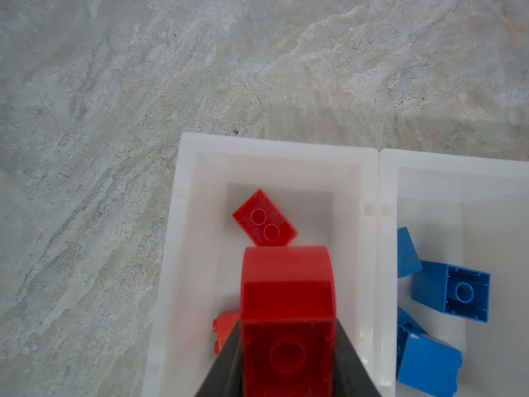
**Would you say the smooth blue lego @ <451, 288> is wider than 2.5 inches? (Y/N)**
N

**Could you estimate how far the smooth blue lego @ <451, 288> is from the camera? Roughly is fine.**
Depth: 6 inches.

